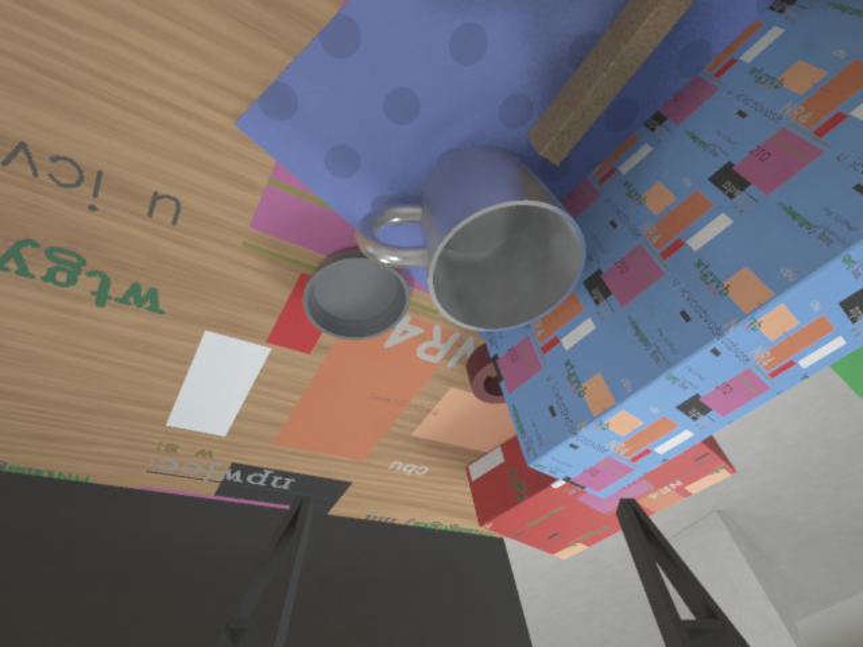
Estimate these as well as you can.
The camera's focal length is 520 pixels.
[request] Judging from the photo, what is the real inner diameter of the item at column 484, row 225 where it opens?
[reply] 3 inches
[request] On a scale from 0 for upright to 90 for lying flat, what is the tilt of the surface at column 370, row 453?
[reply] 90 degrees
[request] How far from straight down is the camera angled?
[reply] 43 degrees
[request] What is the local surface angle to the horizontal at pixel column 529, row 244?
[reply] 84 degrees
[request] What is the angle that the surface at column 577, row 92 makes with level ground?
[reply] 89 degrees
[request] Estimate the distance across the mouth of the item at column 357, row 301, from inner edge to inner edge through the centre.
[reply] 2 inches
